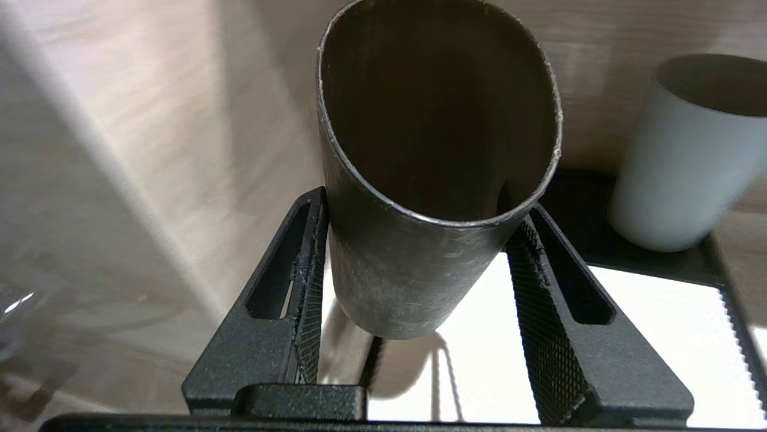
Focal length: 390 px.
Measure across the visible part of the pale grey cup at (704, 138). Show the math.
Actual span ≈ 12.3 cm
Edge pixels: (665, 251), (733, 56)
Span in pixels = √((733 − 665)² + (251 − 56)²) = 207 px
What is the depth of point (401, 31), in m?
0.095
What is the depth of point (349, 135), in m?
0.111
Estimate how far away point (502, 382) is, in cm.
21.1
